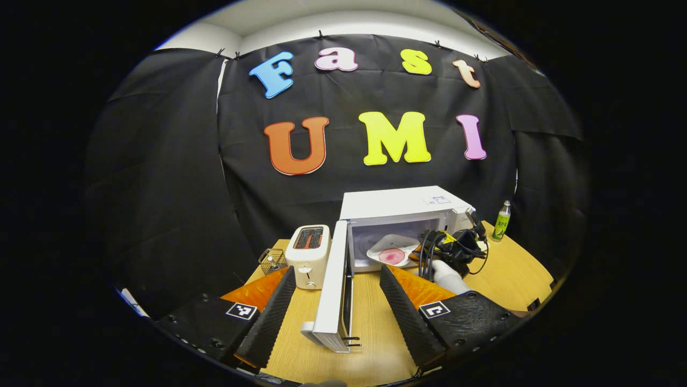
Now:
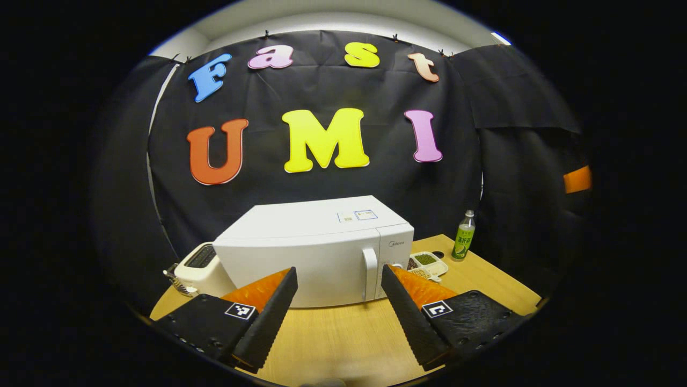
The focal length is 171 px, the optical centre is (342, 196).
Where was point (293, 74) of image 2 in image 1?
[361, 77]
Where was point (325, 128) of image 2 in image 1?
[395, 128]
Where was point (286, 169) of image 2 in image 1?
[365, 162]
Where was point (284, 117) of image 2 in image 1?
[360, 117]
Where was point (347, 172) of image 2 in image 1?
[413, 166]
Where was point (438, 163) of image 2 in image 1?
[483, 160]
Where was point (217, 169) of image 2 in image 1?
[300, 160]
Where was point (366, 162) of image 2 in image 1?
[428, 158]
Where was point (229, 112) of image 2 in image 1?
[306, 109]
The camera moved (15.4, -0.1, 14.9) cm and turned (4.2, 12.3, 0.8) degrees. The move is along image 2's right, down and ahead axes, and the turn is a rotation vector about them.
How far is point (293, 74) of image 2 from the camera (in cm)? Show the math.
In image 1: (361, 77)
Lens distortion: too large to triangulate
Depth ≈ 54.7 cm
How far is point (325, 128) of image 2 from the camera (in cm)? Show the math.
In image 1: (395, 128)
Lens distortion: too large to triangulate
Depth ≈ 63.1 cm
